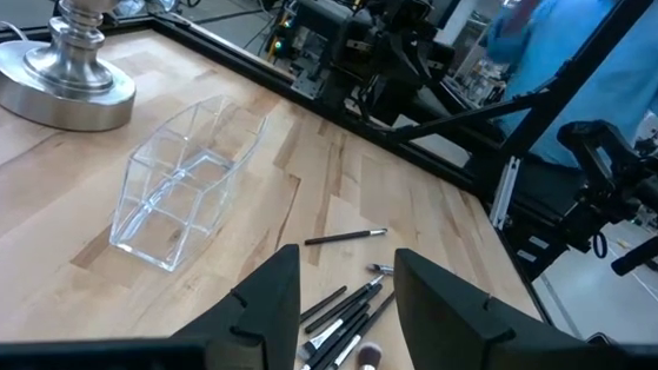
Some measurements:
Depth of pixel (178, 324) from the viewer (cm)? About 22.8 cm
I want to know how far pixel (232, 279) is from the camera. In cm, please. About 27.2 cm
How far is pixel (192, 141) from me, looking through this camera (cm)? About 38.0 cm
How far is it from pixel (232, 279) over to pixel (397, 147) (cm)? About 42.8 cm
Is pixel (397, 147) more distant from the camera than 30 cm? Yes
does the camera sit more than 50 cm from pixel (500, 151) Yes
